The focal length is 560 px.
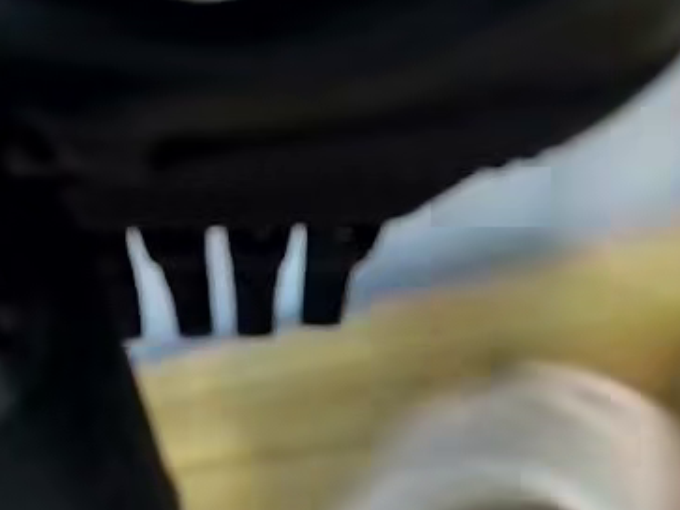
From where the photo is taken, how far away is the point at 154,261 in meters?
0.12

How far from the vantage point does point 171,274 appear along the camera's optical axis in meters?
0.12

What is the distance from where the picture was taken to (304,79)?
52 millimetres

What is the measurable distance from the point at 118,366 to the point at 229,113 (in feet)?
0.11

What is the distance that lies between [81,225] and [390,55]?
0.126 ft

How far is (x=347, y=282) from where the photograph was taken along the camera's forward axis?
136 mm

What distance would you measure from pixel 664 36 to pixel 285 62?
0.109ft

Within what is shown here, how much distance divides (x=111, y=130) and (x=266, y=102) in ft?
0.05

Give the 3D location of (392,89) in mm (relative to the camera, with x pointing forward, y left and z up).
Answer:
(55, -4, 15)

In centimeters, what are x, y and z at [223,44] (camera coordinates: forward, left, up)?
(4.8, 1.0, 1.7)

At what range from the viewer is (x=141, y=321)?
113 mm

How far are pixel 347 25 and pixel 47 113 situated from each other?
0.087 feet

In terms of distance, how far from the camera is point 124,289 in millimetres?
97

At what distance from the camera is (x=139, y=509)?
0.214ft

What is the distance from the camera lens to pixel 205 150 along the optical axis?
5.8 cm

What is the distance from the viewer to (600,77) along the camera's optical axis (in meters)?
0.06

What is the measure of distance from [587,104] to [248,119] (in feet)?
0.11

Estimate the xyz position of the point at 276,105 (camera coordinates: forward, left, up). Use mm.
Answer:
(54, 6, 13)
